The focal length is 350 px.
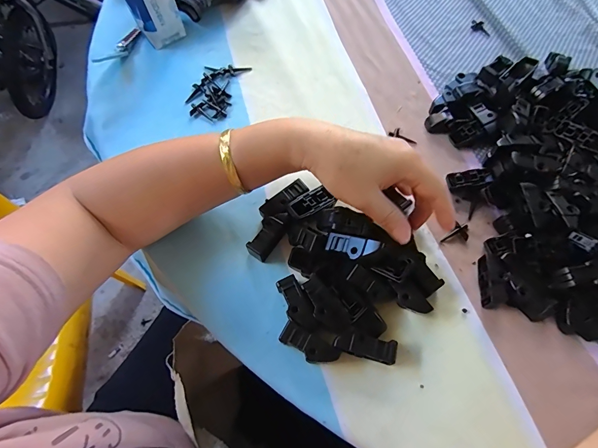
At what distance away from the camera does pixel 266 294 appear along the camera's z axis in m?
0.314

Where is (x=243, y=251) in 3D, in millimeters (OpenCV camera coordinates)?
(-52, 25, 330)

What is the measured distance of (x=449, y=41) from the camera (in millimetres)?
456

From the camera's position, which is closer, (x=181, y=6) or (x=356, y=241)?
(x=356, y=241)

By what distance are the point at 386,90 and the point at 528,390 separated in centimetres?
33.3

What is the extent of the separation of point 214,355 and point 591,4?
0.732m

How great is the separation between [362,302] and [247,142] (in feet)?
0.499

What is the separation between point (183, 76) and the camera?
1.390 ft

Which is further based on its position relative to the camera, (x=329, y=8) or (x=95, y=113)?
(x=329, y=8)

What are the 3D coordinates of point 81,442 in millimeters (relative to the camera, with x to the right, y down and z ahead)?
(-134, 135, 221)

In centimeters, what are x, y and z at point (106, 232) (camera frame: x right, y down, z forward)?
(-15.7, 0.7, 29.1)

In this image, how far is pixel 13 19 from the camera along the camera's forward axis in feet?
4.216

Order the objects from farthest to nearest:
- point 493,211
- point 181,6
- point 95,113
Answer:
point 181,6 > point 95,113 > point 493,211

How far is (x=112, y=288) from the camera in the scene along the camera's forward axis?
3.769 feet

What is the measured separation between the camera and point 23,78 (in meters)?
1.612

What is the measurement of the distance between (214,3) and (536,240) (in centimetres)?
48.0

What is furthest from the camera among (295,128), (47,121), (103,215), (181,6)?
(47,121)

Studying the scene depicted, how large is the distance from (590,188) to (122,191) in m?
0.430

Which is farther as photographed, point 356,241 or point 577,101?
point 577,101

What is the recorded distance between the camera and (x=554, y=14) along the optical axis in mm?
475

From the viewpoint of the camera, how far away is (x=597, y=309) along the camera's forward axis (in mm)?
284

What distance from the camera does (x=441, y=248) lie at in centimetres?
32.3

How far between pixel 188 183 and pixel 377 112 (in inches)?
9.09
